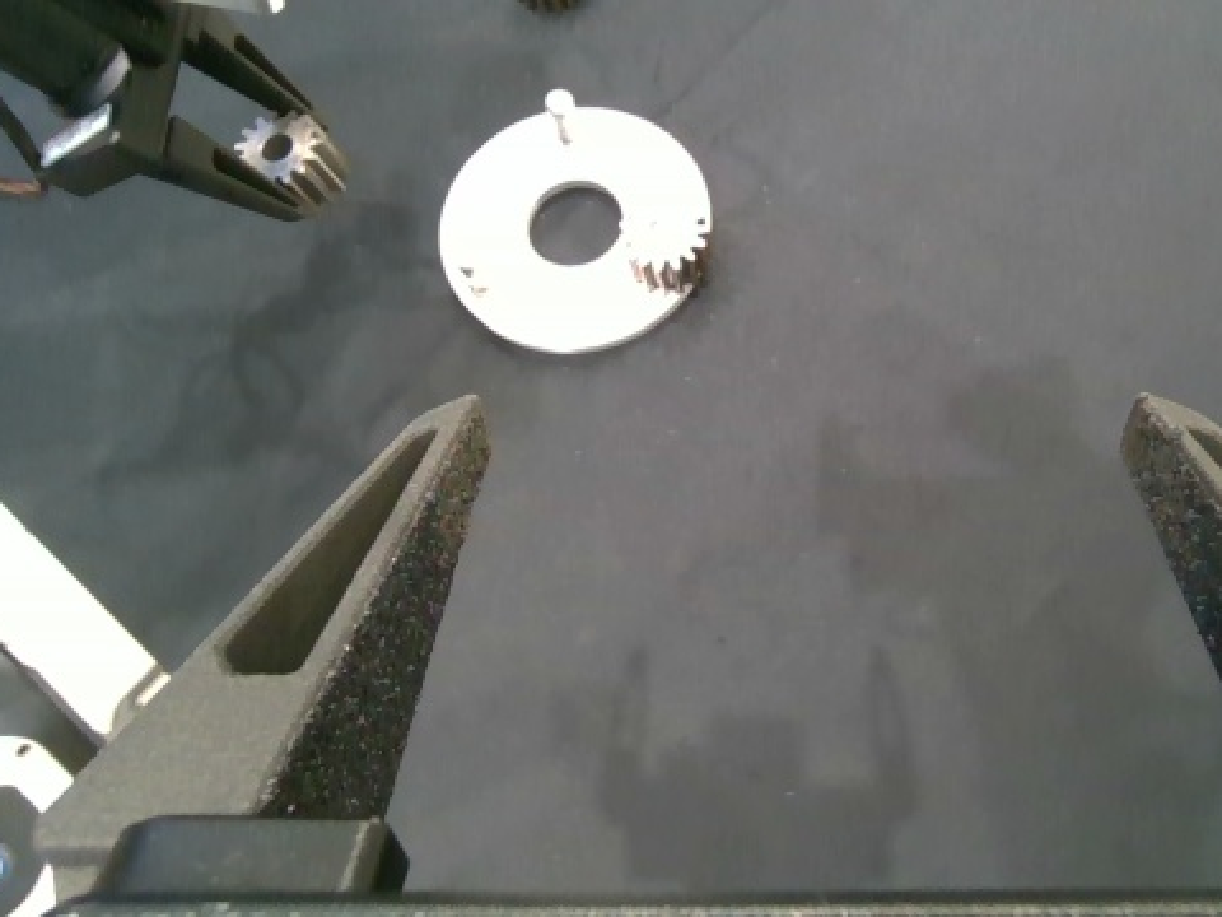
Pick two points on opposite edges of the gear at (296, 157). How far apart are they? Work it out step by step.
Actual span ~ 3.2 cm
Edge pixels: (272, 181), (323, 131)
Apparent span = sqrt((323 - 272)**2 + (181 - 131)**2) = 71 px
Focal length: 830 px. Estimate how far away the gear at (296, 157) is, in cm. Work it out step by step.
Distance = focal length * actual span / apparent span = 830 * 3.2 / 71 = 37.4 cm
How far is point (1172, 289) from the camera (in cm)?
40.1
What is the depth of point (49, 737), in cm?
39.8
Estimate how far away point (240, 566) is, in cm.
39.0
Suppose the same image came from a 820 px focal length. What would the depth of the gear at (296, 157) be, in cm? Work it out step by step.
Distance = focal length * actual span / apparent span = 820 * 3.2 / 71 = 37.0 cm
